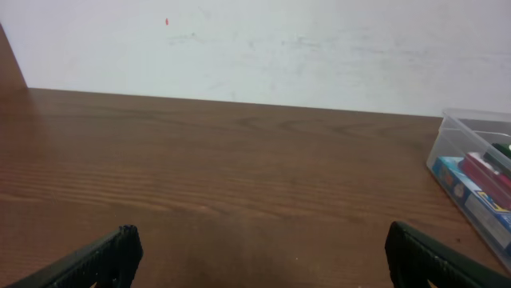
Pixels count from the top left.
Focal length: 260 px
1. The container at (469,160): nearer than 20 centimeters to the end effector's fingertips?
No
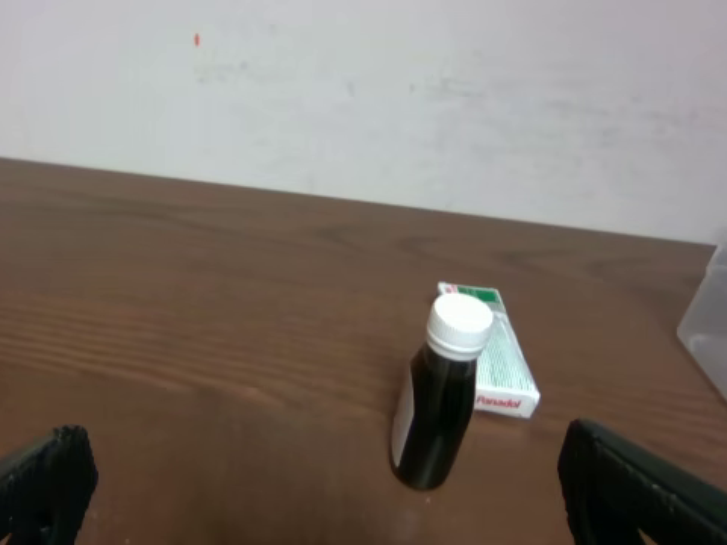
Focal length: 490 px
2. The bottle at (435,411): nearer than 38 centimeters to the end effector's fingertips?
Yes
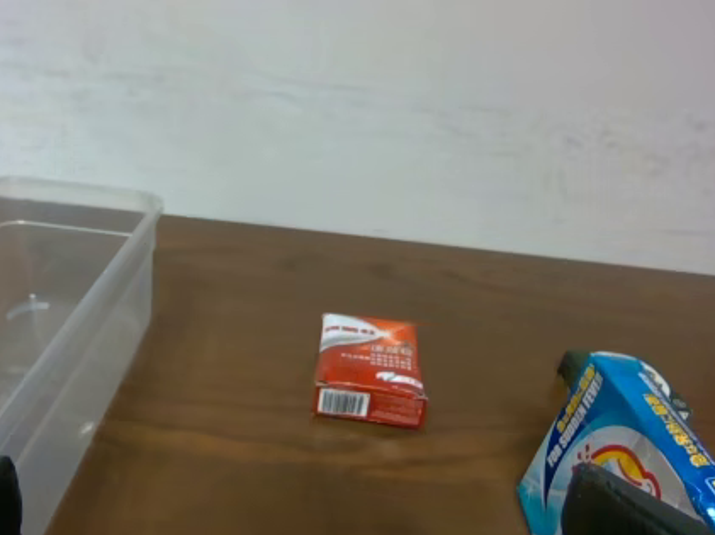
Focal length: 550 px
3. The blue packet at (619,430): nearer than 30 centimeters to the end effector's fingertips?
Yes
